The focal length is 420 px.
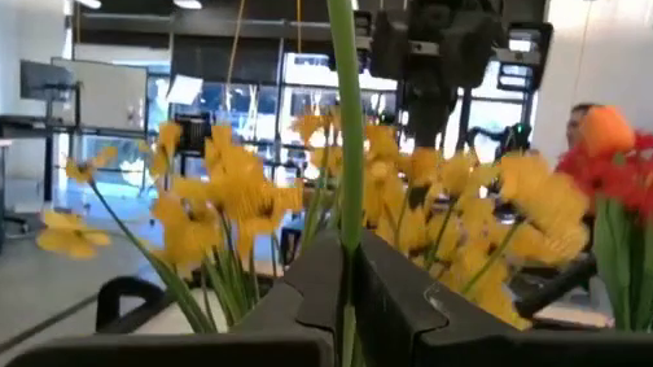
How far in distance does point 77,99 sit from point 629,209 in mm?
4083

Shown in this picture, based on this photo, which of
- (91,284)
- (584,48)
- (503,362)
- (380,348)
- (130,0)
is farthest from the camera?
(130,0)

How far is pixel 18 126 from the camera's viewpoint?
3.177 meters

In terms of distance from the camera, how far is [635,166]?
12.09 inches

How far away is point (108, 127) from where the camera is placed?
14.630ft

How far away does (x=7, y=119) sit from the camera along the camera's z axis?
10.180 feet

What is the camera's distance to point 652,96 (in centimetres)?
354.8

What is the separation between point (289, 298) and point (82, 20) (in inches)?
221.10

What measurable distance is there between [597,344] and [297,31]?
4726 millimetres

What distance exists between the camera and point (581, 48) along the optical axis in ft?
11.906

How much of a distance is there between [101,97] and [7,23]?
1.046 metres

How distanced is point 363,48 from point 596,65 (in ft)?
13.251

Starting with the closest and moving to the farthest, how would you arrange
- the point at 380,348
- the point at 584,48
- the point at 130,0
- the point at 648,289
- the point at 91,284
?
the point at 380,348 → the point at 648,289 → the point at 91,284 → the point at 584,48 → the point at 130,0

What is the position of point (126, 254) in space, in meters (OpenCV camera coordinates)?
(-1.530, 0.544, 3.135)

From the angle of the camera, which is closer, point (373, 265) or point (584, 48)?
point (373, 265)

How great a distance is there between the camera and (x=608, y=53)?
11.787 feet

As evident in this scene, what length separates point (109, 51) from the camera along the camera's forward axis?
15.101ft

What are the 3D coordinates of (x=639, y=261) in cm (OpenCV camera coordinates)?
(24.1, 6.0, 33.2)

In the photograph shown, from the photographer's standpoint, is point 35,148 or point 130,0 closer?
point 35,148

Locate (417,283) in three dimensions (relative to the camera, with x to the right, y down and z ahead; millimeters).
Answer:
(16, 17, 75)

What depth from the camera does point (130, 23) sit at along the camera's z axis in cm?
457.1

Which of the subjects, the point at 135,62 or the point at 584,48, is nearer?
the point at 584,48
